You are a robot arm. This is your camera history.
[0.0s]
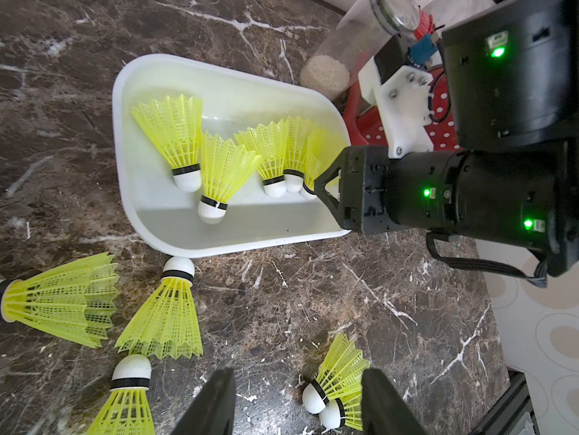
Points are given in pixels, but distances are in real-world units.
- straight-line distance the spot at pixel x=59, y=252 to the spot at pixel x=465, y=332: 60.5 centimeters.
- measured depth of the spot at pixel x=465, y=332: 50.3 centimeters.
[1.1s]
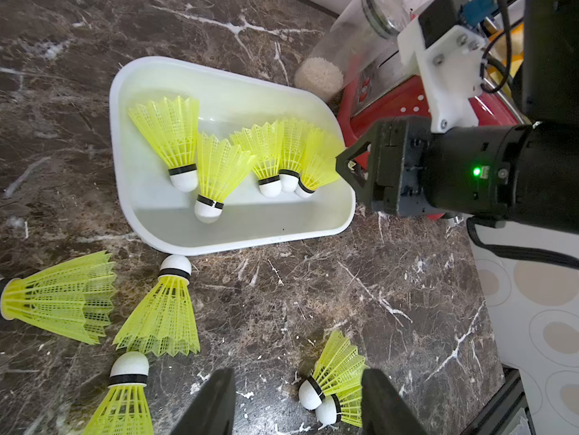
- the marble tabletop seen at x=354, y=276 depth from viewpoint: 39.8 centimeters.
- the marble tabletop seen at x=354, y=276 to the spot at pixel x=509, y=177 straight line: 26.4 centimeters.
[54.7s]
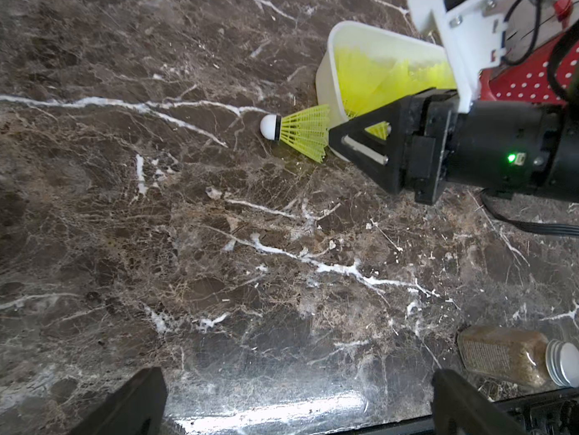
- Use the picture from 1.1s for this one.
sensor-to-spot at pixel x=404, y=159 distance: 18.9 centimeters.
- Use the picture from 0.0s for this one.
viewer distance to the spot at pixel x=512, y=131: 12.6 centimeters.
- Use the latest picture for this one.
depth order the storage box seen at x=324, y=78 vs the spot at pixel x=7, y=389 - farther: The storage box seen at x=324, y=78.
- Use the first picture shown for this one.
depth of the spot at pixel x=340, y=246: 38.5 centimeters.
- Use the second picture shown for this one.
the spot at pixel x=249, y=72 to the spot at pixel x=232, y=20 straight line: 7.1 centimeters.
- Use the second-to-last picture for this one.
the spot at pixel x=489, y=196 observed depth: 16.4 centimeters.
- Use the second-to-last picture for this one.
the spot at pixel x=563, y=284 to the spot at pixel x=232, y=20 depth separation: 15.1 centimeters.
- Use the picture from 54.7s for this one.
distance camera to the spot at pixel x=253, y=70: 36.0 centimeters.
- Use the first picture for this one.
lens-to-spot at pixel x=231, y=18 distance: 37.1 centimeters.
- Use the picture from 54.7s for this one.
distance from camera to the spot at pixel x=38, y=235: 24.2 centimeters.
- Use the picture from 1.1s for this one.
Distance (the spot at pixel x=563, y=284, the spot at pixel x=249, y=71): 68.8 centimeters.
